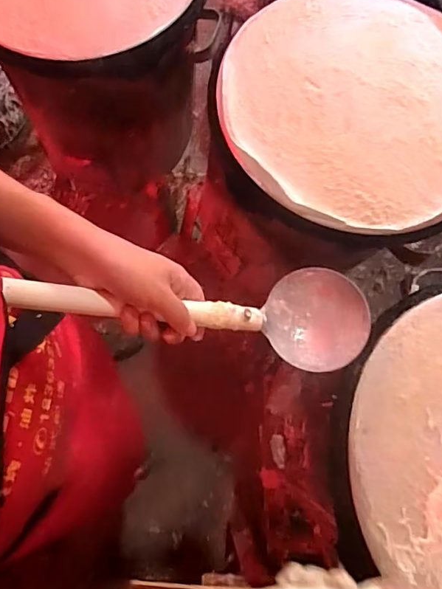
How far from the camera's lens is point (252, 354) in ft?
4.116

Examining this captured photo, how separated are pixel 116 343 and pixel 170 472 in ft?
1.308

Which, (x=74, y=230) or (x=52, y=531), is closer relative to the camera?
(x=74, y=230)

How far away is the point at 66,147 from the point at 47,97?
7.28 inches

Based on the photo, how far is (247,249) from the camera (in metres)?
0.865

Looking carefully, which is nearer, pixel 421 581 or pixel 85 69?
pixel 421 581

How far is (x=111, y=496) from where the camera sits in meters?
0.804

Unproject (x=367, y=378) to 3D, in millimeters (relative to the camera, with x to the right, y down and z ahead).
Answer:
(155, 83, 546)

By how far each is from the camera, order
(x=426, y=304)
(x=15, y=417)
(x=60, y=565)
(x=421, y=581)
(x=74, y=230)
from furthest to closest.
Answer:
(x=60, y=565) → (x=426, y=304) → (x=421, y=581) → (x=15, y=417) → (x=74, y=230)

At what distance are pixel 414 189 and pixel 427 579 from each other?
40.5cm

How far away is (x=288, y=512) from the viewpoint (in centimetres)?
115.9

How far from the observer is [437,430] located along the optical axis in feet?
1.759

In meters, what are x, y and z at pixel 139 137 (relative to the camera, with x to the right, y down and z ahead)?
(-0.154, -0.297, 0.838)

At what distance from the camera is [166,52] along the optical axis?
63.9cm

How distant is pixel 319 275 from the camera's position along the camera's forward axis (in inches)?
18.73

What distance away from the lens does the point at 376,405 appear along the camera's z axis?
54.2 cm

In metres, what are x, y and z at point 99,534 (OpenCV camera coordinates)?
(-0.308, 0.579, 1.278)

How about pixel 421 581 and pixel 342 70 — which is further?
pixel 342 70

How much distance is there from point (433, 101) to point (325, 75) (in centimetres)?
14.7

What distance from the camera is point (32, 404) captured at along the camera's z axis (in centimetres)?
42.5

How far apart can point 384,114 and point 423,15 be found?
190mm

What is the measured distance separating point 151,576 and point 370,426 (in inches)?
36.16

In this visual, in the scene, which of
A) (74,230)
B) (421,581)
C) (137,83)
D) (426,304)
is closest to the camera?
(74,230)
